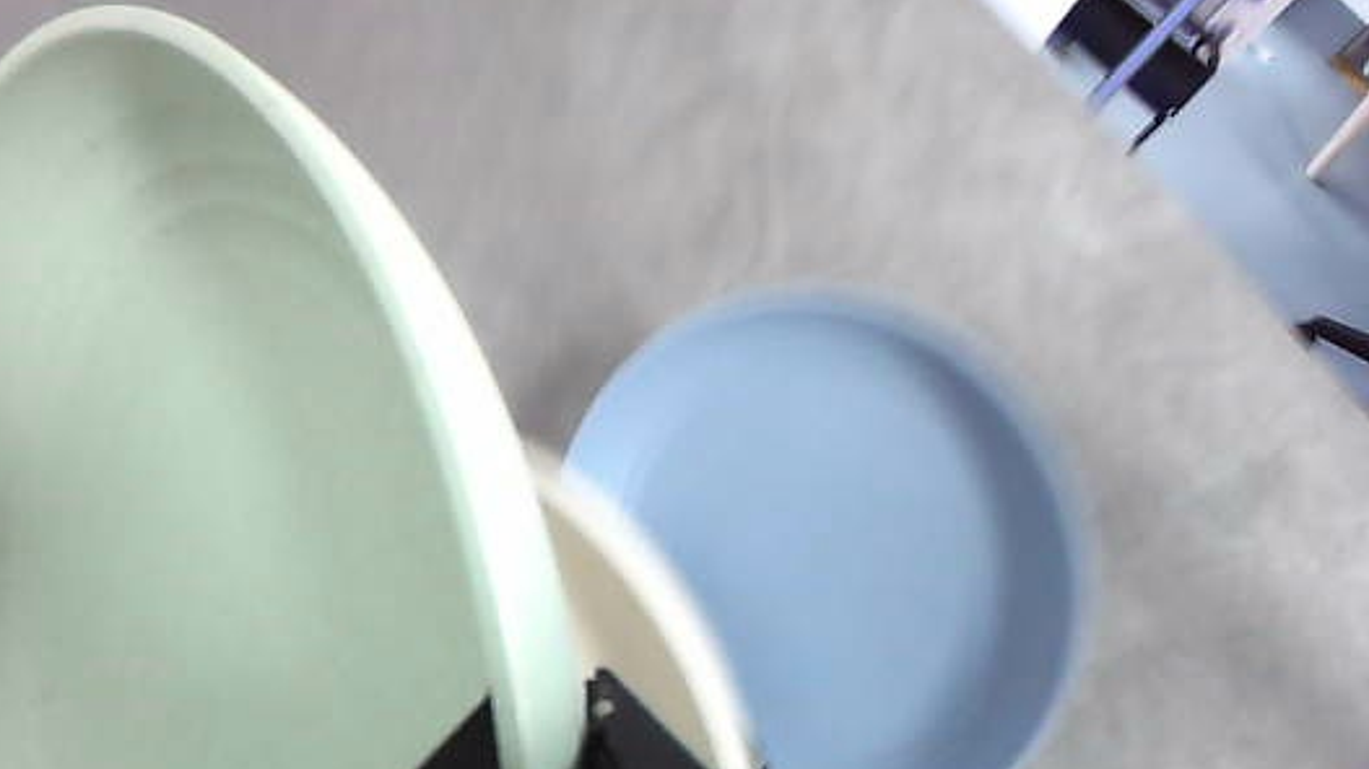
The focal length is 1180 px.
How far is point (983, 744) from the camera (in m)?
0.399
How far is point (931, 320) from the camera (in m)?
0.662
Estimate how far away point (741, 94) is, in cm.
70.1
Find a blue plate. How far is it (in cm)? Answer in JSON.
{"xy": [855, 497], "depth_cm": 42.6}
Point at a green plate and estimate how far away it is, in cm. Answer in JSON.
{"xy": [209, 554], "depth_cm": 18.0}
